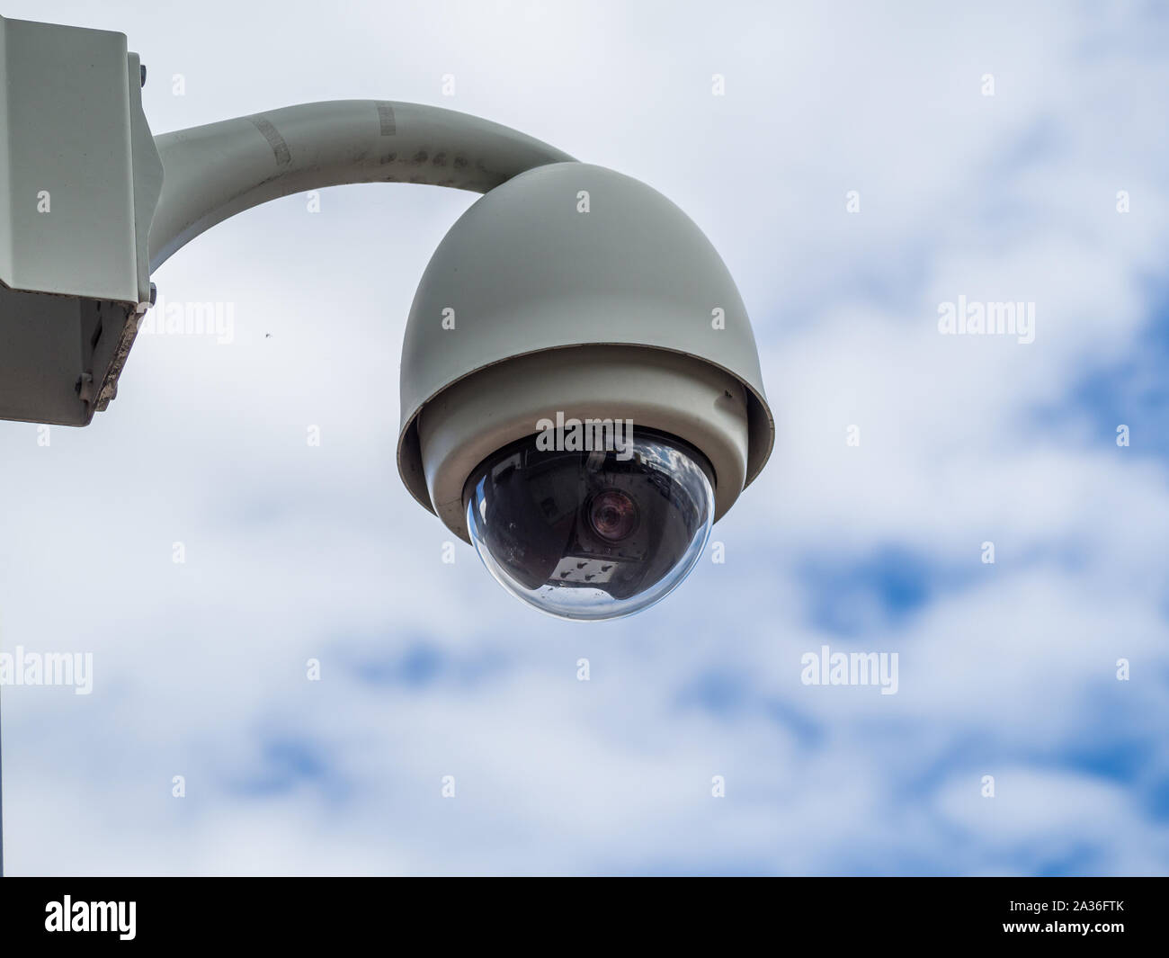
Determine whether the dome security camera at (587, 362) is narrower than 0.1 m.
No.
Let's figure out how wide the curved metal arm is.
Looks like 0.05 m.
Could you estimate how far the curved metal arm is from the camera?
The depth is 1.42 m.
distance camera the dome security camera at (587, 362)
I'd estimate 1.36 m.
